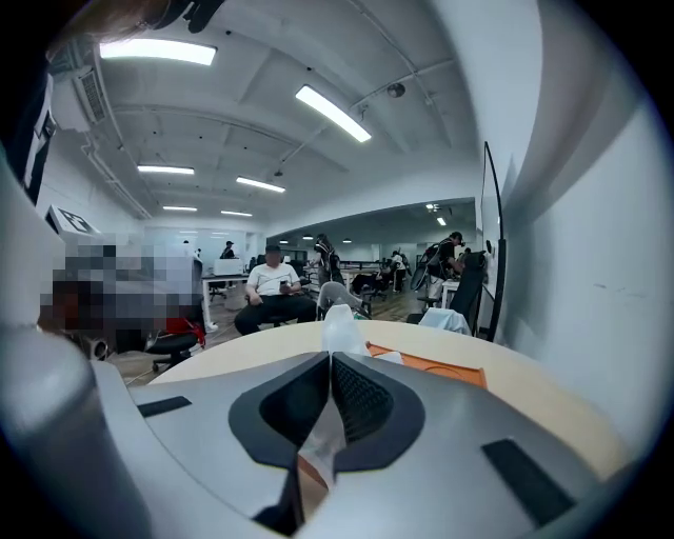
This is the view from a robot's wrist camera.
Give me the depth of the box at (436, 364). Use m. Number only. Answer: 0.256
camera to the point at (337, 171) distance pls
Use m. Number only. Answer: 3.681
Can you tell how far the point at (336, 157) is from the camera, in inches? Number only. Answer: 119.2
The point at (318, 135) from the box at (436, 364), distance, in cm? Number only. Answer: 344.1
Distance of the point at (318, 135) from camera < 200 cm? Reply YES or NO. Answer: NO
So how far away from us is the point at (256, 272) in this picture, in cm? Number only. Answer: 174.4
